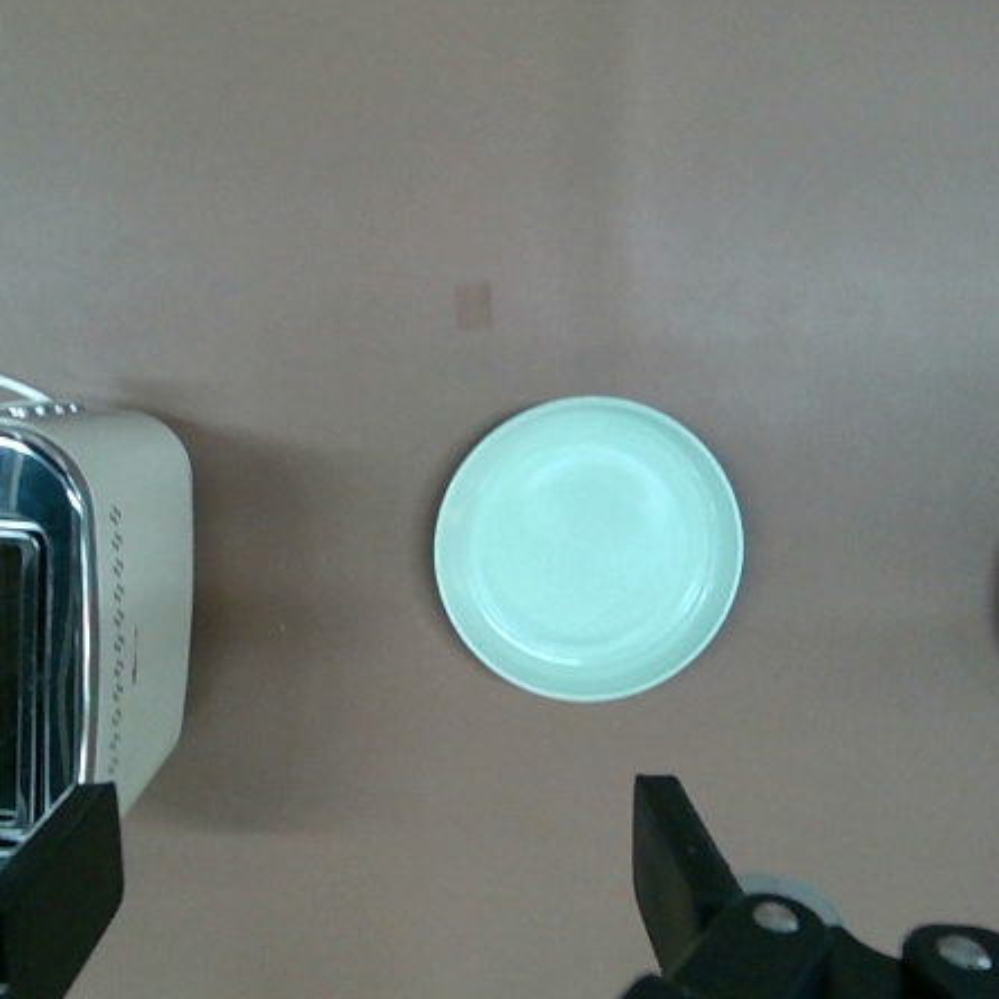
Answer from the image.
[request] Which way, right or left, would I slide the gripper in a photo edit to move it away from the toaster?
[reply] right
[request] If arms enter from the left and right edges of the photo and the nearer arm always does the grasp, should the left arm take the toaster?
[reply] yes
